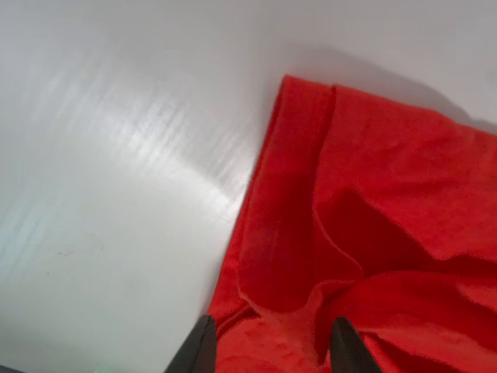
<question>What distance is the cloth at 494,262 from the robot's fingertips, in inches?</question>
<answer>4.7in.</answer>
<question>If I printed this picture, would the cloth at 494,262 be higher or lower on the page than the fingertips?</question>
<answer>Higher.</answer>
